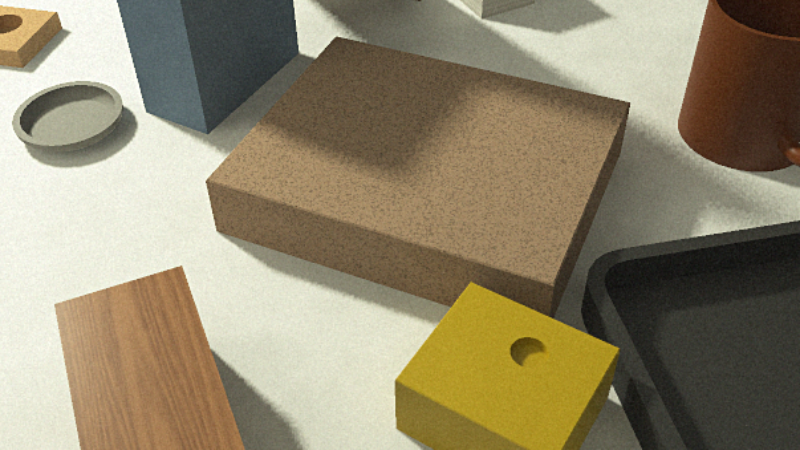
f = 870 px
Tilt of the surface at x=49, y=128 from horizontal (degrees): 0°
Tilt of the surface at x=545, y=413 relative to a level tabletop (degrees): 0°
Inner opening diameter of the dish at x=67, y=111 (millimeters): 58 millimeters
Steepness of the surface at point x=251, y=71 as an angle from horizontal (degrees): 90°
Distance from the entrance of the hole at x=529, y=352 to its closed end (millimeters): 5 millimeters
